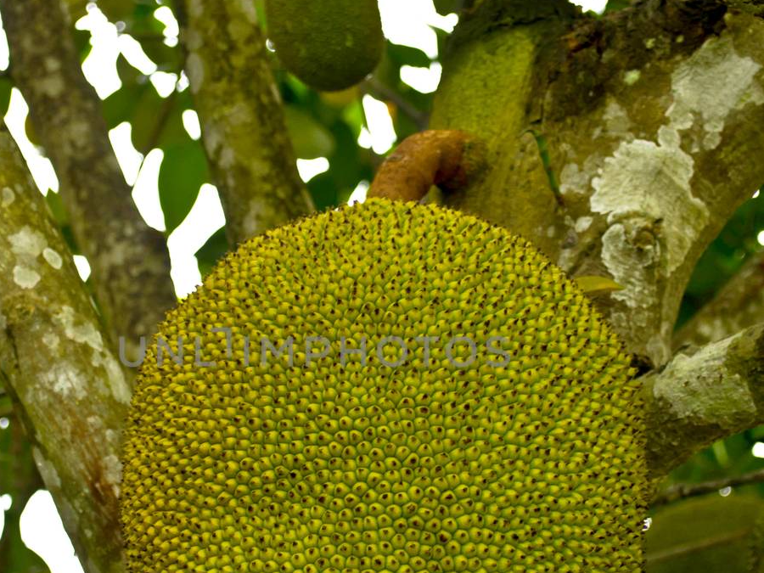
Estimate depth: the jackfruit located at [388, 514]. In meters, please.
It's about 1.15 m away.
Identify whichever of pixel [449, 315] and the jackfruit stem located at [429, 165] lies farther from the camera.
the jackfruit stem located at [429, 165]
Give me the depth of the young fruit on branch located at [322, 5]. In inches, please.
It's 62 in away.
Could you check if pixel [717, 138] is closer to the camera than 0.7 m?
No
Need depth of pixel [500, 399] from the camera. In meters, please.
Its depth is about 1.17 m.
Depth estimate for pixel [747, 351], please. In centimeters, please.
Roughly 117 cm from the viewpoint.
